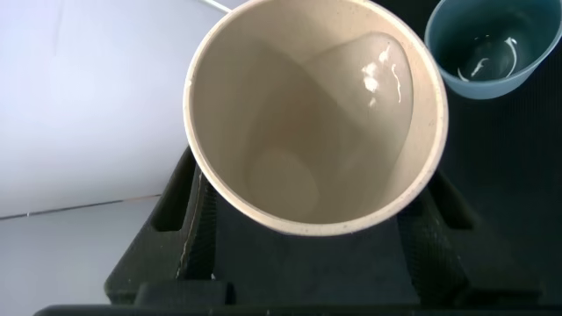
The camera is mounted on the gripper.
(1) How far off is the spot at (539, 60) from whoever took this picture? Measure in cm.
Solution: 16.1
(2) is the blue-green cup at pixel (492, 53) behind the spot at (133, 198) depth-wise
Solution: no
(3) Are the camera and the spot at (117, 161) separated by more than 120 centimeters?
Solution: no
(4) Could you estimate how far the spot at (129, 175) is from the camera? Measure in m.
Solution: 0.529
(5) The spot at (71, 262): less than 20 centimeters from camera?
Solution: no
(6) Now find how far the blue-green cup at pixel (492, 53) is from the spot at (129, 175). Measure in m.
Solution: 0.556
